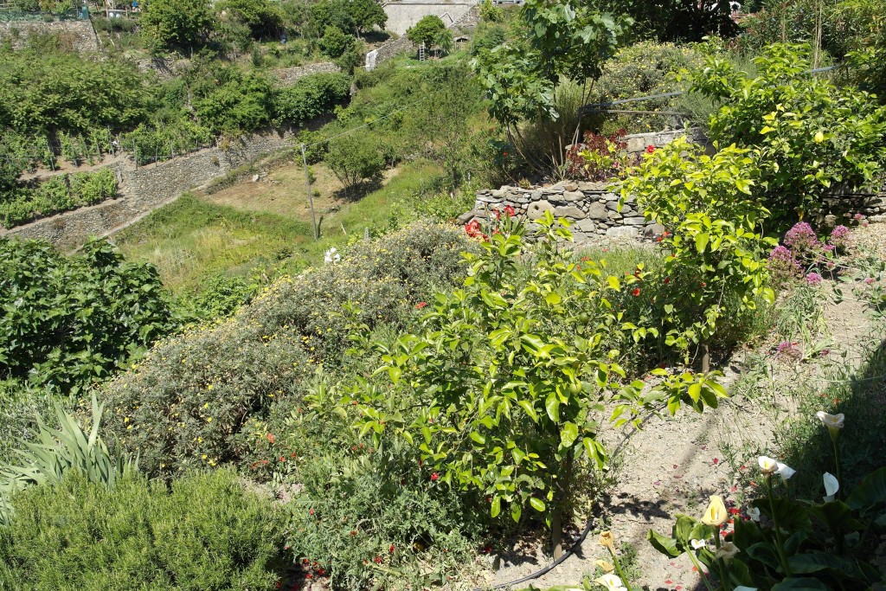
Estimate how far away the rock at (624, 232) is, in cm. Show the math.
Edges: (606, 231), (639, 231)
Actual span ≈ 38.2 cm
Apparent span = 639 - 606 = 33 px
Focal length ≈ 630 px
Distance from the camera = focal length × actual span / apparent span = 630 × 38.2 / 33 = 729.3 cm
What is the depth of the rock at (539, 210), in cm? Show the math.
Edges: (526, 215), (548, 202)
Actual span ≈ 31.7 cm
Apparent span = √((548 - 526)² + (215 - 202)²) = 26 px
Distance from the camera = focal length × actual span / apparent span = 630 × 31.7 / 26 = 768.1 cm
